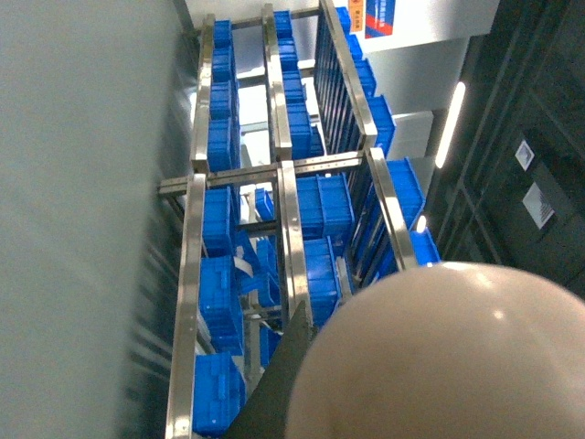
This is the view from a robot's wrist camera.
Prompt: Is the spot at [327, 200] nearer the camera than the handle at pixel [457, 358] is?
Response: nope

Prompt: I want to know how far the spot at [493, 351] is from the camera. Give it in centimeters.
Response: 6.6 cm

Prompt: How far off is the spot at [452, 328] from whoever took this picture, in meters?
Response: 0.070 m

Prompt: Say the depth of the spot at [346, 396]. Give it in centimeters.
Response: 7.1 cm

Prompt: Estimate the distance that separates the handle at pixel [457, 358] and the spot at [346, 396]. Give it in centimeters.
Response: 2.2 cm

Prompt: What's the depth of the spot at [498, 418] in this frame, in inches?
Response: 2.4 in

